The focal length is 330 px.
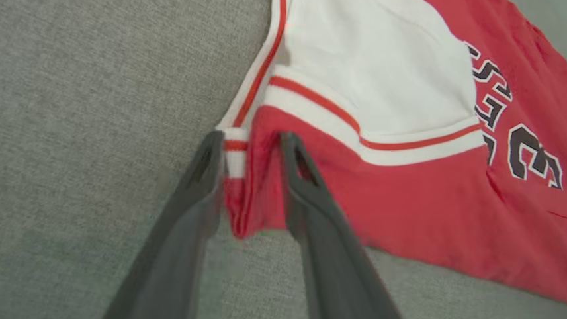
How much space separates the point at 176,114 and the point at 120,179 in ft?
0.110

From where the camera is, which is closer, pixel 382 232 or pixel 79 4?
pixel 79 4

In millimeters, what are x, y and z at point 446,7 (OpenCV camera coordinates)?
(114, -107, 229)

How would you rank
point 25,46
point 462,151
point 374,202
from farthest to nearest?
point 462,151, point 374,202, point 25,46

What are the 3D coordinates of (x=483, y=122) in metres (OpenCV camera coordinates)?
(0.138, -0.026, 0.237)

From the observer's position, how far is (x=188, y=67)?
0.428 feet

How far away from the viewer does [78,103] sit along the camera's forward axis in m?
0.109

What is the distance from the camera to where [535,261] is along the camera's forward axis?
23.1 cm

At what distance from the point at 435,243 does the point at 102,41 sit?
0.655 ft

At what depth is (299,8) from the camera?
0.159 m

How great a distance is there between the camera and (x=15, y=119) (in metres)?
0.099

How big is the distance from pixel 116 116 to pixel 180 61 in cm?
3.5

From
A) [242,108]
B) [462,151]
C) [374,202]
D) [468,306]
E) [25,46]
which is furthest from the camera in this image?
[468,306]

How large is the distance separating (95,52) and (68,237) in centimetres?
7.0

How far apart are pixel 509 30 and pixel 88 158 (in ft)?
1.071

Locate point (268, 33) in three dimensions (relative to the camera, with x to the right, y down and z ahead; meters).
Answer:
(-0.007, -0.062, 0.153)

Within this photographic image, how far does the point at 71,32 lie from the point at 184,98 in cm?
4.9

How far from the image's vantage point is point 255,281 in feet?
0.487

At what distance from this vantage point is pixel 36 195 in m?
0.103

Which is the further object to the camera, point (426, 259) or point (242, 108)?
point (426, 259)

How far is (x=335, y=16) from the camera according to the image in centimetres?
16.9

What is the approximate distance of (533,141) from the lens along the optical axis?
0.276m

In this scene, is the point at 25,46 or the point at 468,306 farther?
the point at 468,306
